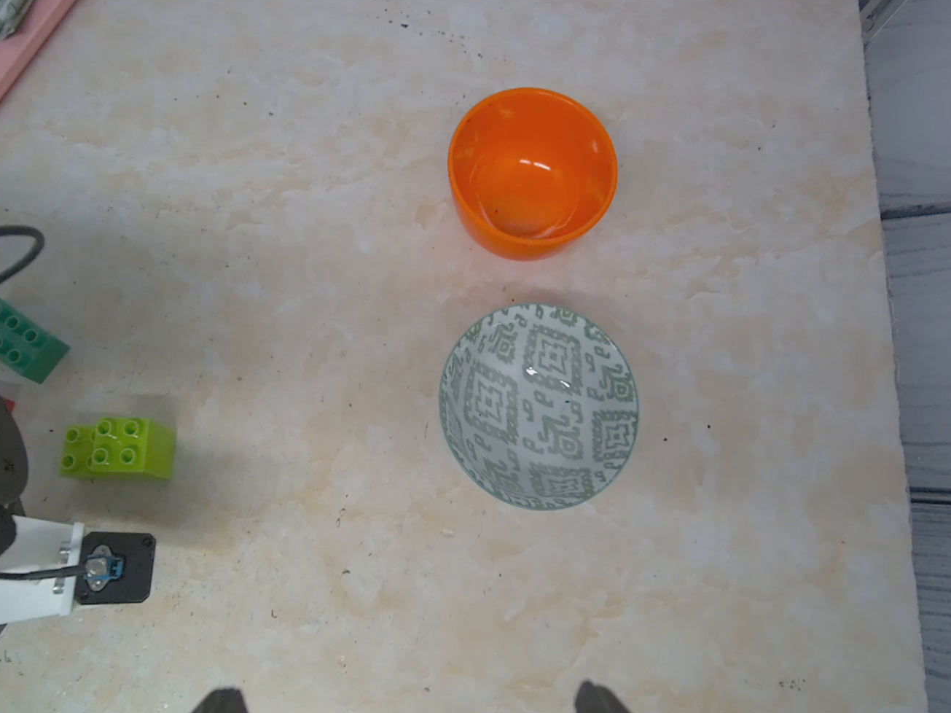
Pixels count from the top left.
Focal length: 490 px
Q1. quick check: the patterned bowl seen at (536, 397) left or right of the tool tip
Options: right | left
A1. right

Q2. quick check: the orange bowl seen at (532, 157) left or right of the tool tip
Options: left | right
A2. right

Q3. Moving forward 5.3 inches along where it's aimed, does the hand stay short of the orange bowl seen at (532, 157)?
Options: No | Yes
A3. Yes

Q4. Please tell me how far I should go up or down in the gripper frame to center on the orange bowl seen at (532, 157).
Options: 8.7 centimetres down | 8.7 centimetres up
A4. 8.7 centimetres up

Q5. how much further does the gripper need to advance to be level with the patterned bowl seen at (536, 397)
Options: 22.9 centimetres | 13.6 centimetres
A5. 22.9 centimetres

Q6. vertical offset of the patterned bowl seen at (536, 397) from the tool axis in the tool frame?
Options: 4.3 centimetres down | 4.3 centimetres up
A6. 4.3 centimetres down

